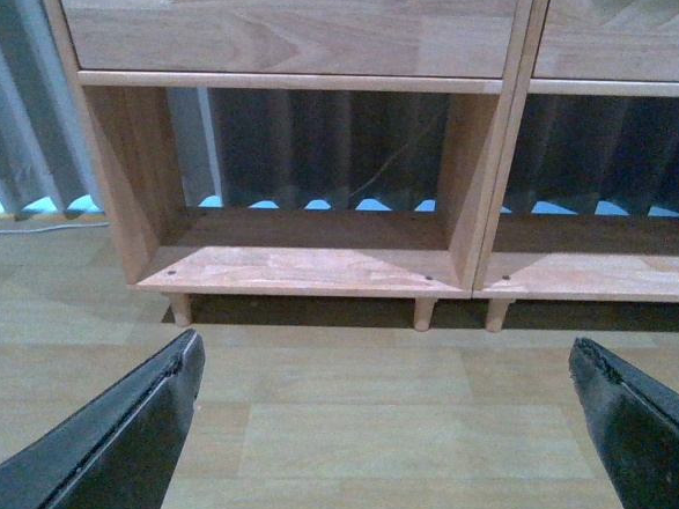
* **the spot at (481,277) distance from lens:** 794 mm.
* **the spot at (516,45) depth:** 559 mm.
* **the pale wood floor seen at (379,422) camera depth:** 706 mm.
* **camera range to the spot at (146,257):** 833 mm.
* **real distance the pale wood floor seen at (379,422) to the spot at (82,481):** 689 mm.
* **the spot at (157,31) depth estimate:** 566 mm.
